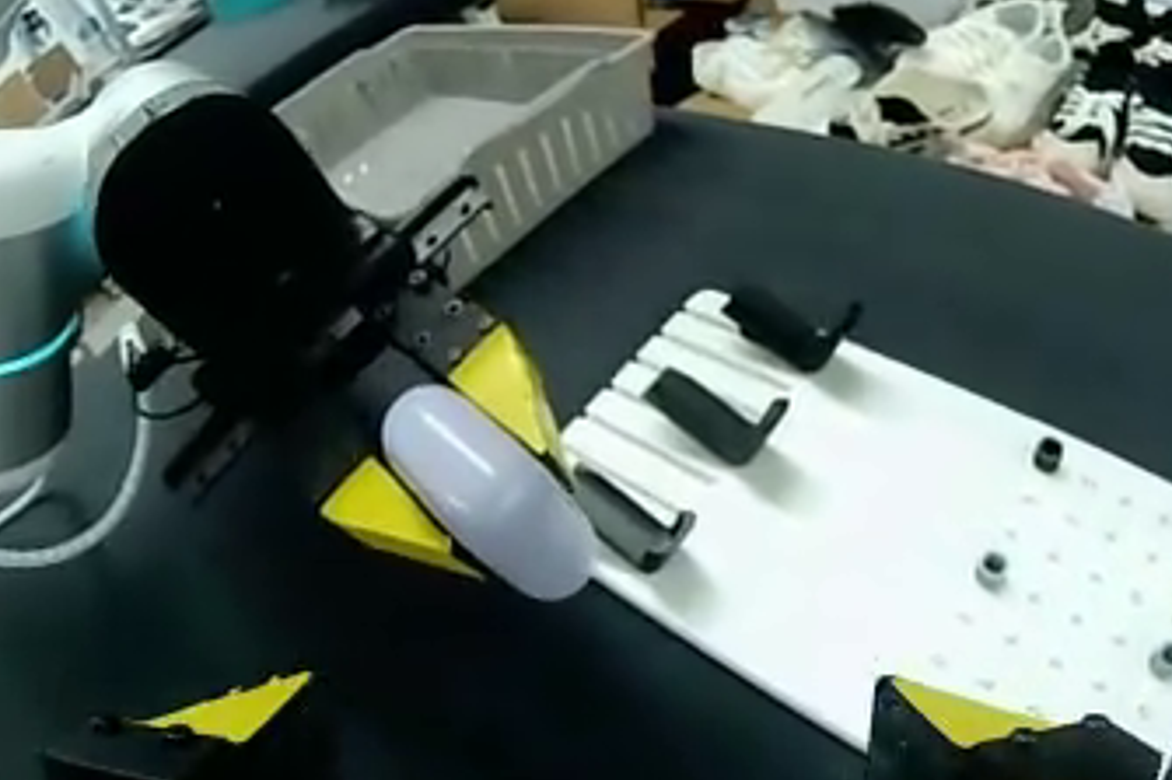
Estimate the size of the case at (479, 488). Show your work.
True span: about 5.6 cm
Endpoints: (389, 411), (586, 578)
Span in the image = sqrt((586 - 389)^2 + (578 - 411)^2) = 258 px
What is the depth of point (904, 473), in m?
0.29
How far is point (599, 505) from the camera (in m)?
0.29
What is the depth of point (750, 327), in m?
0.34
